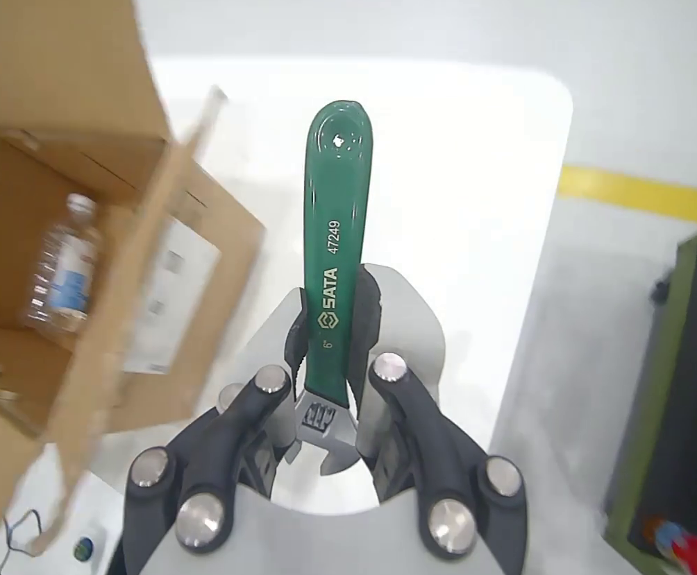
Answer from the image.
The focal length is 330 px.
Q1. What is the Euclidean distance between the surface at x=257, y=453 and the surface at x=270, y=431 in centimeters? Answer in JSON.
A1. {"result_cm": 0.6}

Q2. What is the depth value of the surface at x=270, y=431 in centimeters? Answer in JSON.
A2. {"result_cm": 8.1}

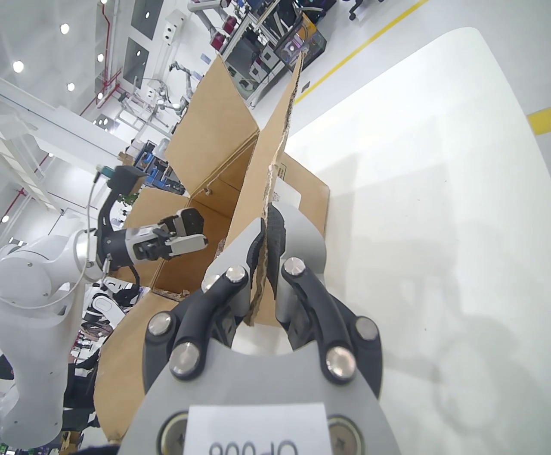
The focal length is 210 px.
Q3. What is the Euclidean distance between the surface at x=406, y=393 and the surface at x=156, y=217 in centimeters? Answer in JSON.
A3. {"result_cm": 53.6}

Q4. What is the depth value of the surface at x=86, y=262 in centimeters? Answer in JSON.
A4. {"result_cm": 27.0}

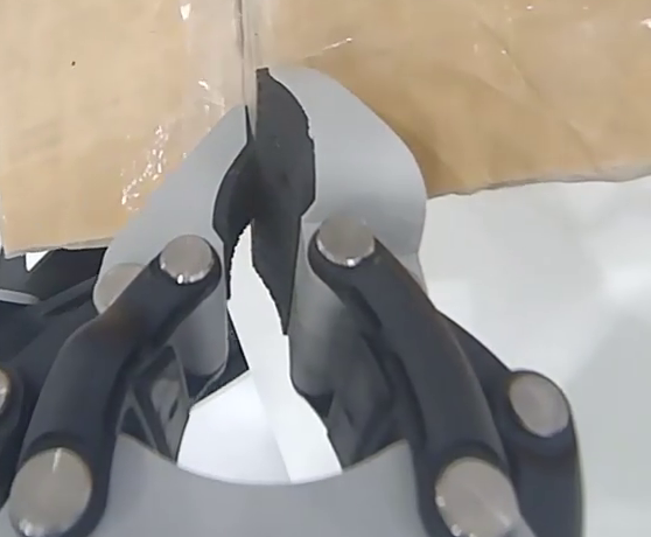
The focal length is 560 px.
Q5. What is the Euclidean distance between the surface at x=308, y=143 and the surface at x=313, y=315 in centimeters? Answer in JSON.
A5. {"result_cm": 3.1}

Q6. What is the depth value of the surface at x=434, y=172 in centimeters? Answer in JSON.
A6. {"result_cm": 12.5}

